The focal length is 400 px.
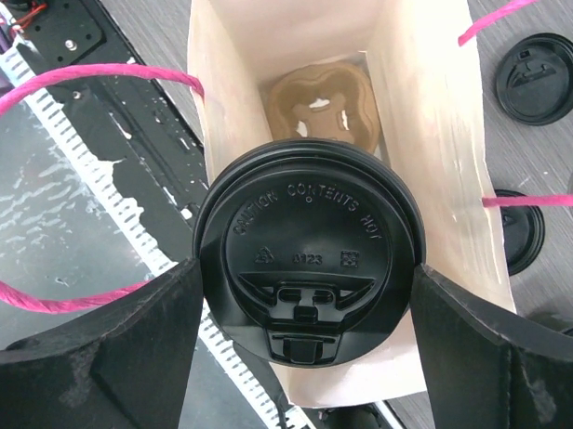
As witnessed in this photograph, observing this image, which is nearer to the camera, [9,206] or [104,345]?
[104,345]

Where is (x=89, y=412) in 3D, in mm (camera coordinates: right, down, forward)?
(-35, 35, 73)

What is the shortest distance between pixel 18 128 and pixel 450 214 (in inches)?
18.92

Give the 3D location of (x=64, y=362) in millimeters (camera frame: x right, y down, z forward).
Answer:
(-35, 24, 66)

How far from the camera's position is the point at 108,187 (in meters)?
0.468

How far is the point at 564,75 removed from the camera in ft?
1.326

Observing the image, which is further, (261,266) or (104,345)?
(261,266)

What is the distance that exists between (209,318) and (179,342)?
365 millimetres

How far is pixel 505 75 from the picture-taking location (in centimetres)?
41.0

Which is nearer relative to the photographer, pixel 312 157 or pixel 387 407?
pixel 312 157

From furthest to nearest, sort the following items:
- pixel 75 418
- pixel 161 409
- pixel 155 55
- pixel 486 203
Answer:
pixel 155 55 > pixel 486 203 > pixel 161 409 > pixel 75 418

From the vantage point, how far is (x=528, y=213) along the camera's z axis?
403 millimetres

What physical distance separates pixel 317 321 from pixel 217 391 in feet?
1.254

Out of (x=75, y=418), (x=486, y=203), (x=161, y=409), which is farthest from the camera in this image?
(x=486, y=203)

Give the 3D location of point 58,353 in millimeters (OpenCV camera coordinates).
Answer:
(-36, 22, 66)

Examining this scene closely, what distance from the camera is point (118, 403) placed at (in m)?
0.083

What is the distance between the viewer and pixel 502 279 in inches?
6.60

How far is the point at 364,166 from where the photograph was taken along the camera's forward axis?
0.132 meters

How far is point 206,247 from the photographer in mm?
144

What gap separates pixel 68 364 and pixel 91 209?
1.462ft

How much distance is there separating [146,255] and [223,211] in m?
0.361

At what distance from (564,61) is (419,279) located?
1.359ft

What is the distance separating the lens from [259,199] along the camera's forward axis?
0.136 meters
